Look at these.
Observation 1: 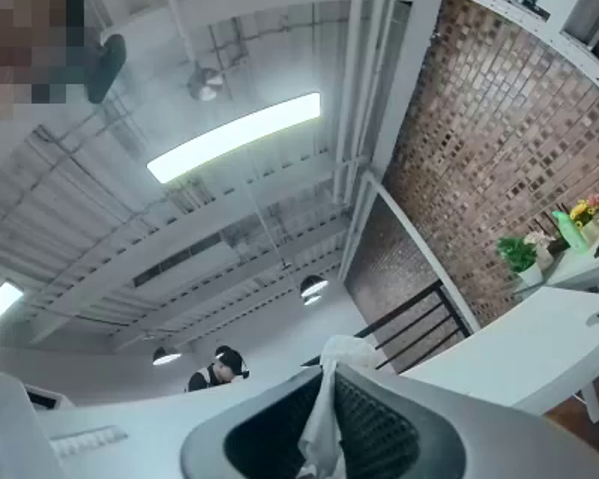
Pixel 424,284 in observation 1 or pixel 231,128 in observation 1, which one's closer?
pixel 231,128 in observation 1
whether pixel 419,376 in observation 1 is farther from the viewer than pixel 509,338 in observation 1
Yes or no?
yes
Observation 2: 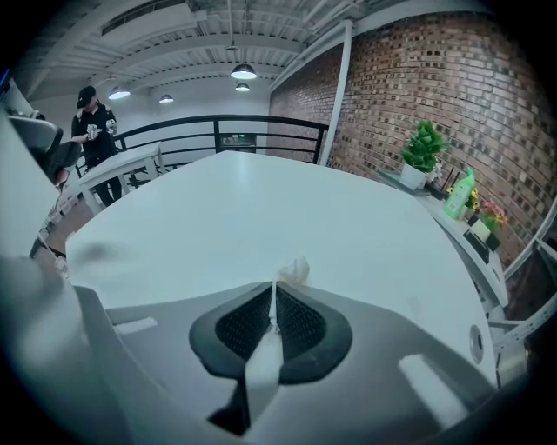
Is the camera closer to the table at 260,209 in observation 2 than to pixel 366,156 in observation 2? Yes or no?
yes
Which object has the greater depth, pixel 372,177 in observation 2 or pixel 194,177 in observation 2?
pixel 372,177 in observation 2
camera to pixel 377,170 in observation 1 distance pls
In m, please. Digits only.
2.53
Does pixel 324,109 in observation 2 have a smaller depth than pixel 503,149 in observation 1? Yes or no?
no
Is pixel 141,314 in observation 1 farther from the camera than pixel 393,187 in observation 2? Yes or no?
yes
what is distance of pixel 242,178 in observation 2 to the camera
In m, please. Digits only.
0.29
